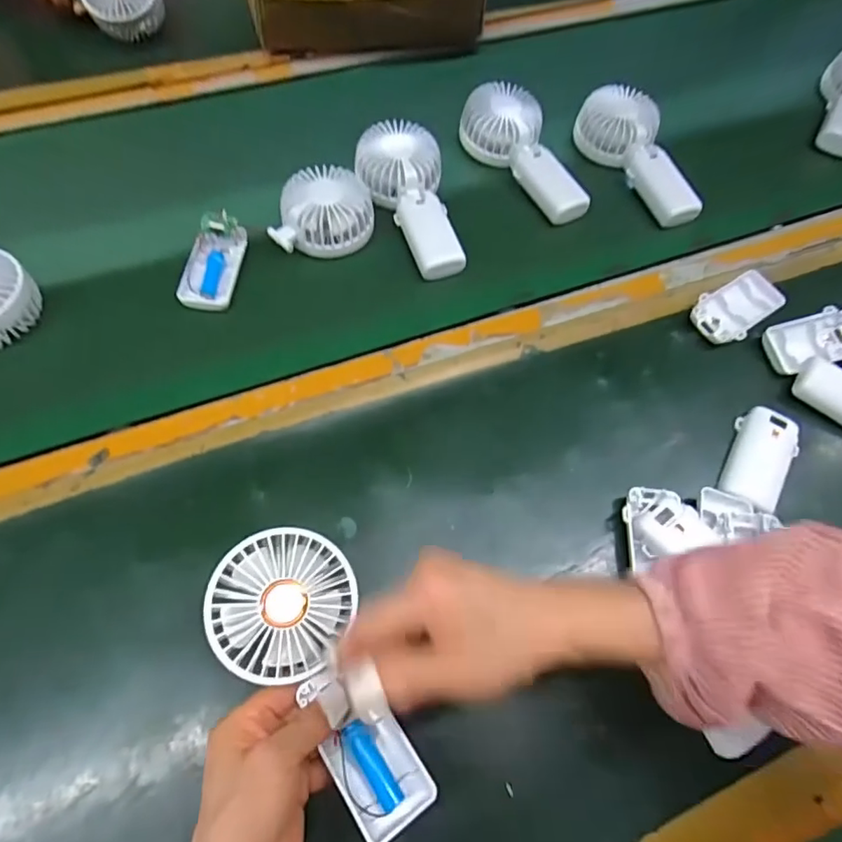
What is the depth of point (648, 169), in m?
0.56
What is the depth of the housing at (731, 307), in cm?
50.9
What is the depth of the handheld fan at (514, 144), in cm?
57.4
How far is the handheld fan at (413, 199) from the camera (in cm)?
53.4
